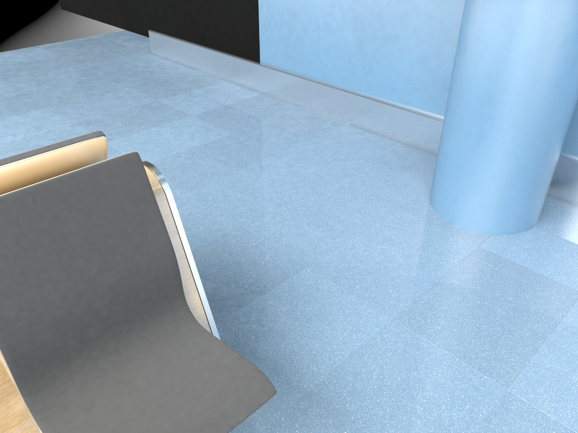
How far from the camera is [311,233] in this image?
261 cm

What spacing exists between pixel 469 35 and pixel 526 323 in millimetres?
1289

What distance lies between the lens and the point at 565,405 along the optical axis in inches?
68.2

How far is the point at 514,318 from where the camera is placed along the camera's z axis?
2087mm

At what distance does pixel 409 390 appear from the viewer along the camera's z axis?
70.1 inches

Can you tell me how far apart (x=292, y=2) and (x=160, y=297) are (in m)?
3.05

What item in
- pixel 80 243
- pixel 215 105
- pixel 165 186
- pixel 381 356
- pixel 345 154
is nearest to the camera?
pixel 80 243

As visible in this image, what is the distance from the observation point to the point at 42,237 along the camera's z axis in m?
1.22

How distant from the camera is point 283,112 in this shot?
13.3 feet

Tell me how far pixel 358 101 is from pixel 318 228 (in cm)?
145

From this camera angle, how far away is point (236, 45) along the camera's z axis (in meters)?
5.02

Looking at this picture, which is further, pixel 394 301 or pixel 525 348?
pixel 394 301

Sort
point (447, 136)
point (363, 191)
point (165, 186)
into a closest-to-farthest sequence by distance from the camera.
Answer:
point (165, 186) → point (447, 136) → point (363, 191)

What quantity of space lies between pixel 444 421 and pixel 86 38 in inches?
239

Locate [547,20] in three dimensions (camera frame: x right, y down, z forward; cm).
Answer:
(105, -80, 203)

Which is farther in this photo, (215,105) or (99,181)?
(215,105)

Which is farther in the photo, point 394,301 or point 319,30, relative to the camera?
point 319,30

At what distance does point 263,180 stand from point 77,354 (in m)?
1.90

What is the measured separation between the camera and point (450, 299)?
219 cm

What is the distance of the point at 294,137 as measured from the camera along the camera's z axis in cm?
363

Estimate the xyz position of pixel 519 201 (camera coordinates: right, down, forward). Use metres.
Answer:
(1.15, -0.07, 2.49)

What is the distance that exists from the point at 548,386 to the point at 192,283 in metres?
1.32

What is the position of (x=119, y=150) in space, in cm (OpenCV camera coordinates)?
(-116, -45, 344)
